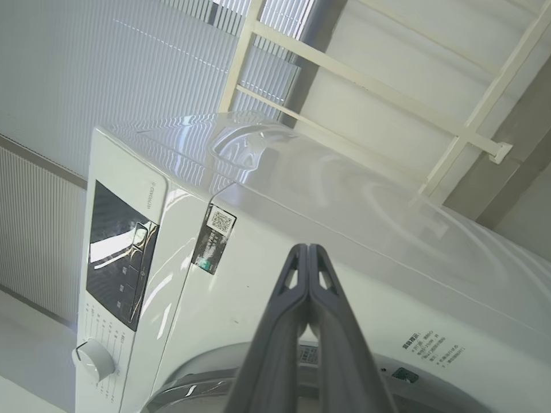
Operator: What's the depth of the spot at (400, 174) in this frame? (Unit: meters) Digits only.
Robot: 0.978
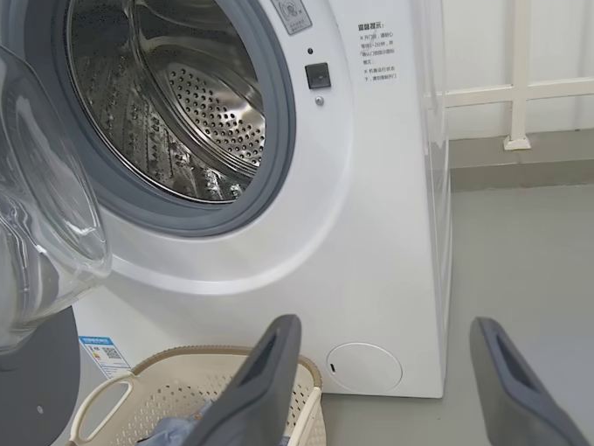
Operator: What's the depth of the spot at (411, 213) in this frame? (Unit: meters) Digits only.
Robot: 0.431
